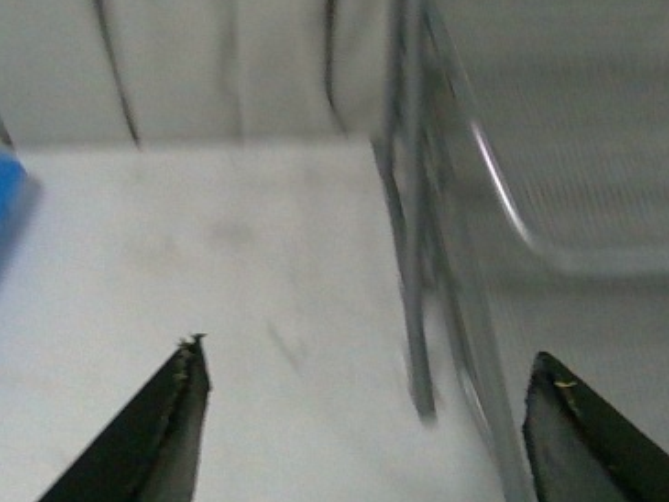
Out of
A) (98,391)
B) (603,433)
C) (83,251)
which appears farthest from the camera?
(83,251)

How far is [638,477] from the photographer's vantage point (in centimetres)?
7.9

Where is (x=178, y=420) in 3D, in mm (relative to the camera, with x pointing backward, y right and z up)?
(-84, -18, -19)

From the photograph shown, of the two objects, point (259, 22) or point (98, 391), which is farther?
point (259, 22)

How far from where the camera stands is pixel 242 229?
538mm

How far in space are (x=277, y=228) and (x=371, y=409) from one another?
6.92 inches

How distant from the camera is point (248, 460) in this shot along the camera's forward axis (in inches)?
15.23

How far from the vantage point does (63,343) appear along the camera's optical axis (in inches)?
17.64

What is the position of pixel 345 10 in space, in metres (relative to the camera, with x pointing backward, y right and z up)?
(-0.528, 0.008, 0.177)

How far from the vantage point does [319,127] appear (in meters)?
0.594

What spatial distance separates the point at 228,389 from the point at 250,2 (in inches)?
10.67

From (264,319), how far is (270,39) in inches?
8.34

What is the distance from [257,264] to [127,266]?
9.1 centimetres

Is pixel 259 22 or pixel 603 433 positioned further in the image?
pixel 259 22

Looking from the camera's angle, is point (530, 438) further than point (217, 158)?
No

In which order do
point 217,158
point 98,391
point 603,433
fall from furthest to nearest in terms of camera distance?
1. point 217,158
2. point 98,391
3. point 603,433

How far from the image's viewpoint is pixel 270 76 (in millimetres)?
556

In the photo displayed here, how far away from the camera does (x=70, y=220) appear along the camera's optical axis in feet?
1.794

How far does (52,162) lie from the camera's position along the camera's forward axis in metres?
0.609

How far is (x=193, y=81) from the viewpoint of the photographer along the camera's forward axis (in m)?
0.562

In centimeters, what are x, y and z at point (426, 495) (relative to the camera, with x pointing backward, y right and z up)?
(-37.2, 4.4, -12.0)

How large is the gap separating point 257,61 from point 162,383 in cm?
48.5
